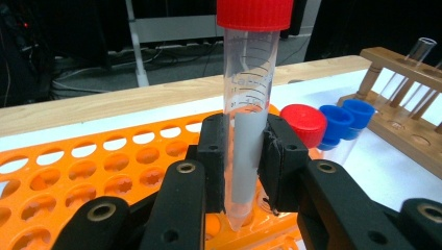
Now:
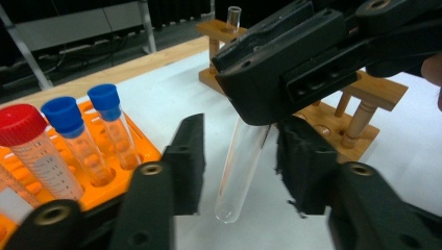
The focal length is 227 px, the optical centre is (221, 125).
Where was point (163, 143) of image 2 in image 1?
hidden
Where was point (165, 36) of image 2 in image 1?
hidden
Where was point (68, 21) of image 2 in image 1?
[175, 22]
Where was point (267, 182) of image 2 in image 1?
out of view
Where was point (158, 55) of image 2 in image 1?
[280, 70]
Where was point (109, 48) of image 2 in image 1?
[198, 51]
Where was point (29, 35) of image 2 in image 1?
[142, 30]
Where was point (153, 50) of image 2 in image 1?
hidden
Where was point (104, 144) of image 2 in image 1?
hidden
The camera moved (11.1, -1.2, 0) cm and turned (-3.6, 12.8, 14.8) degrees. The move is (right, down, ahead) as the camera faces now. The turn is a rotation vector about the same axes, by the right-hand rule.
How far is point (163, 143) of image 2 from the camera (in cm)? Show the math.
Match in image 1: hidden, so can't triangulate
Depth by eye ~ 25.6 cm
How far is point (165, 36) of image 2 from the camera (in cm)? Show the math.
Match in image 1: hidden, so can't triangulate
Depth by eye ~ 206.6 cm
